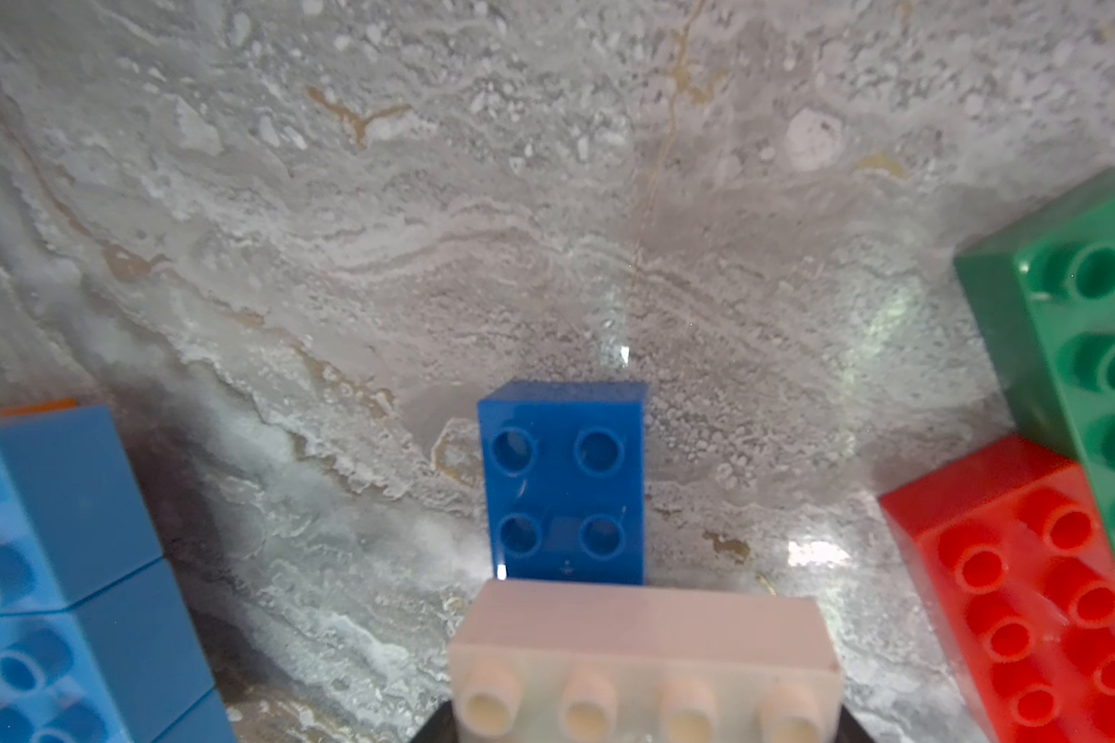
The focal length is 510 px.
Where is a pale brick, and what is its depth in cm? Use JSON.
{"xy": [648, 649], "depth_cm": 8.3}
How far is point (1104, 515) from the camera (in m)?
0.095
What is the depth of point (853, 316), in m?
0.106
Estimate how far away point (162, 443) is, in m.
0.124
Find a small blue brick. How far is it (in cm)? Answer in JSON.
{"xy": [565, 483], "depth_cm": 9.9}
